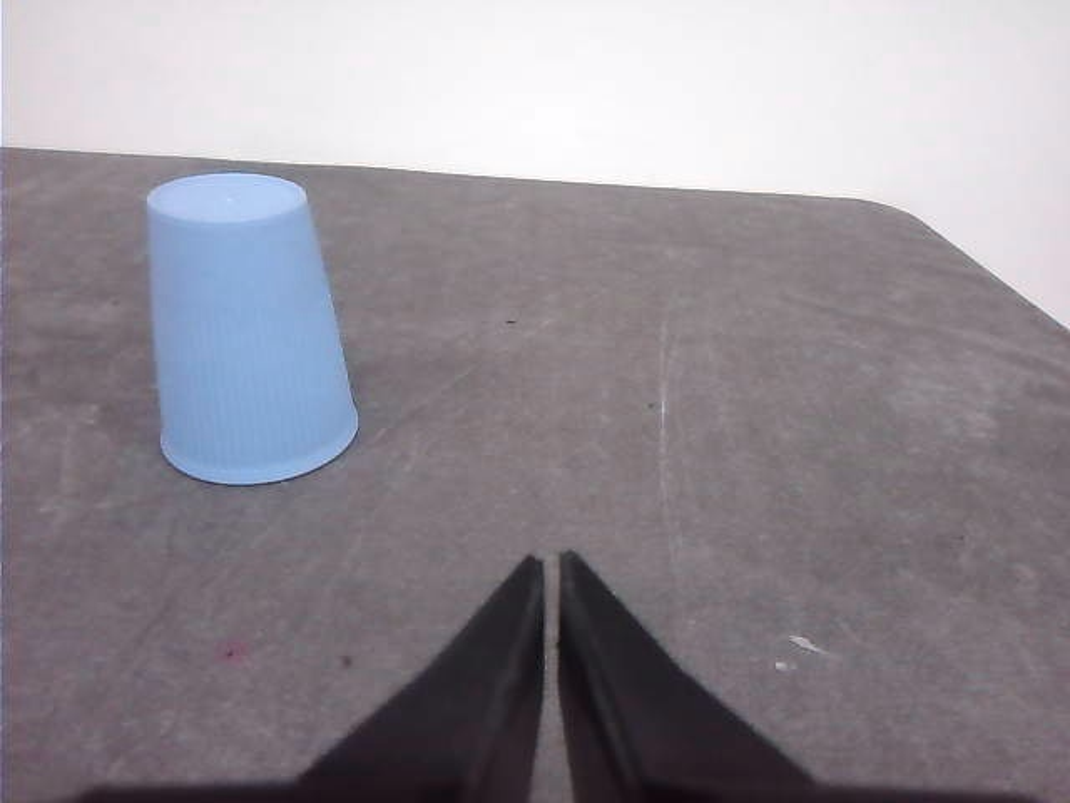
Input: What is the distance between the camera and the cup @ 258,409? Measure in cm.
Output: 30.1 centimeters.
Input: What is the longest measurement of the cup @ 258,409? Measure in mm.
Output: 125 millimeters.
